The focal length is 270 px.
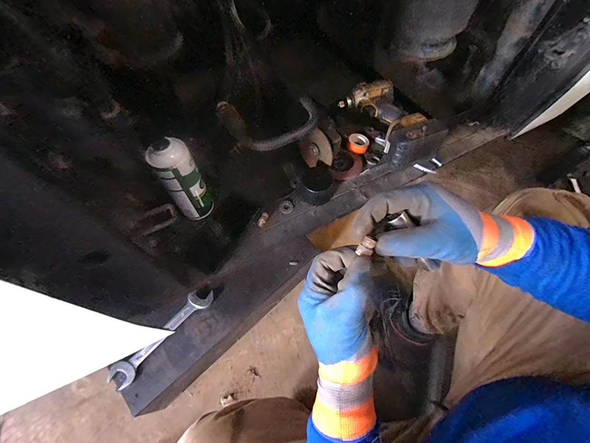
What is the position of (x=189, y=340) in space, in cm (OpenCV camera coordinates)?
(-24.2, 27.3, 62.6)

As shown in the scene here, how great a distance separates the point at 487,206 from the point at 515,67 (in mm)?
560

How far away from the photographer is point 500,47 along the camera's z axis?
649 millimetres

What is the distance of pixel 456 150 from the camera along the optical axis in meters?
0.62

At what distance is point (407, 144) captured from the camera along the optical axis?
516 millimetres

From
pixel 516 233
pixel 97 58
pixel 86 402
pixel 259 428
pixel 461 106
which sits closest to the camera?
pixel 516 233

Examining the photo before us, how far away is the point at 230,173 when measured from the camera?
1.972ft

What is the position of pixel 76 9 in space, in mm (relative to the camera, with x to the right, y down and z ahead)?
(-350, -340, 438)

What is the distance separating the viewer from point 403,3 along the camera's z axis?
65.0 centimetres

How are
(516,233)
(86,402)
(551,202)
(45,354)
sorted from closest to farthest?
1. (516,233)
2. (551,202)
3. (45,354)
4. (86,402)

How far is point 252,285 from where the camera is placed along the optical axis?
2.238 ft

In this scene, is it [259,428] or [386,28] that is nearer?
[259,428]

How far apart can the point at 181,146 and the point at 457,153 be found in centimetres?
58.6

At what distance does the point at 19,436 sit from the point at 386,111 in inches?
44.37

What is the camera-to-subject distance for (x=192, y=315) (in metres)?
0.64

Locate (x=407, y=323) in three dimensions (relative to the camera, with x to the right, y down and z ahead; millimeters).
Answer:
(270, 245, 658)

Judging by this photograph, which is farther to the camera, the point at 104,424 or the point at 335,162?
the point at 104,424

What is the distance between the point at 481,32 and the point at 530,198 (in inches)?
18.87

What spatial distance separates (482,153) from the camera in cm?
103.0

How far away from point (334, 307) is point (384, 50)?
76.8 centimetres

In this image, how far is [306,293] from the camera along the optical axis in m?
0.28

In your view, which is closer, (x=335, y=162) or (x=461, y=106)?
(x=335, y=162)

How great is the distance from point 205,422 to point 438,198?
1.235ft
